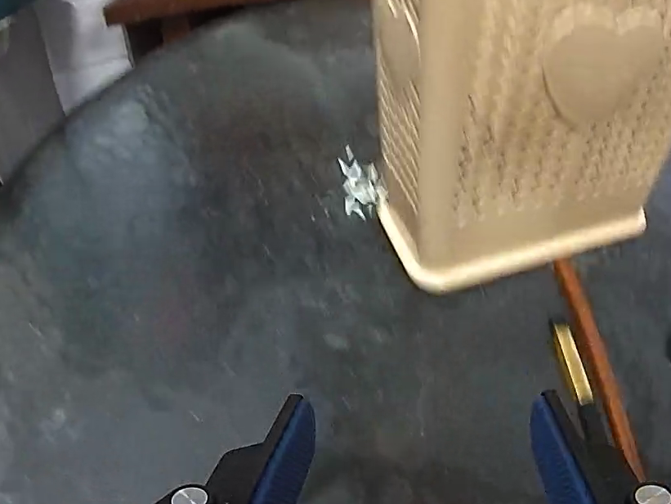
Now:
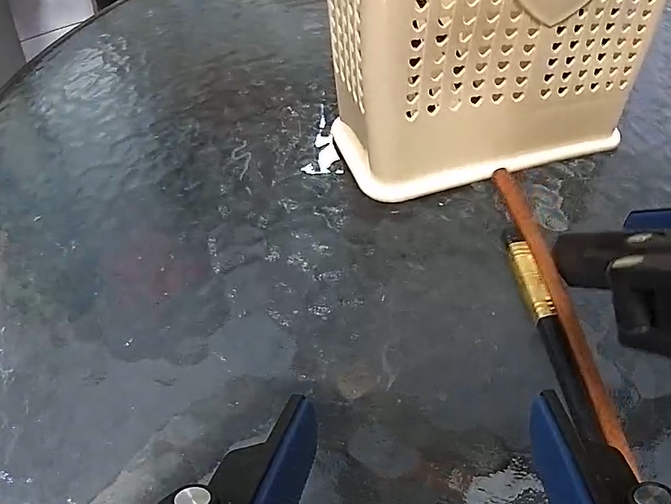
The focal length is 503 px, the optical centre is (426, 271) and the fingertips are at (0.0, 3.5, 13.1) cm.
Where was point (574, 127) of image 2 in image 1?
[603, 212]
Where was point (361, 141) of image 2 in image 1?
[410, 232]
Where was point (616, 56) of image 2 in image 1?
[643, 146]
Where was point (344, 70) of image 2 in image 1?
[396, 167]
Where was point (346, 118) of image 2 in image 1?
[394, 206]
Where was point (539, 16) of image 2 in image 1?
[575, 119]
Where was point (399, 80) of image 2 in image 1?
[449, 183]
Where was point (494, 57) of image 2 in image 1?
[535, 157]
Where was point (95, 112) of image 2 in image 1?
[140, 167]
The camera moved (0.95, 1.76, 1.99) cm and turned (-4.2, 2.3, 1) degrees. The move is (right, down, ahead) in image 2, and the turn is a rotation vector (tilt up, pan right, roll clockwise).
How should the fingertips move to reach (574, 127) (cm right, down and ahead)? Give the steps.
Same point in image 1: (603, 212)
Lens distortion: too large to triangulate
Estimated depth ≈ 21.1 cm
Right of the camera ≈ 6.6 cm
Down from the camera ≈ -6.4 cm
From the fingertips = (right, down, depth) - fingertips = (6.6, -6.4, 21.1) - (0.0, 3.5, 13.1) = (6.6, -9.9, 8.0) cm
If I closed now, would that point be between the fingertips? no
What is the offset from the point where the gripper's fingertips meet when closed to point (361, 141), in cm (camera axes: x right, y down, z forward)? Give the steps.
Same point in image 1: (410, 232)
Lens distortion: small
With the camera's turn undone = (410, 232) rotated by (4.2, -2.3, -1) degrees = (389, 195)
Parallax in y = 195 - 141 = 54 px
Pixels from centre = 195 - 271 = -76 px
Depth = (focal length × move down - pixels from centre × move ahead) / parallax = (503 × 1.76 - (-76) × 1.99) / 54 = (885.28 - (-151.24)) / 54 = 1036.52 / 54 = 19.2 cm
Right of the camera ≈ -2.6 cm
Down from the camera ≈ -5.1 cm
From the fingertips = (right, down, depth) - fingertips = (-2.6, -5.1, 19.2) - (0.0, 3.5, 13.1) = (-2.6, -8.6, 6.1) cm
If I closed now, would that point be between the fingertips? no
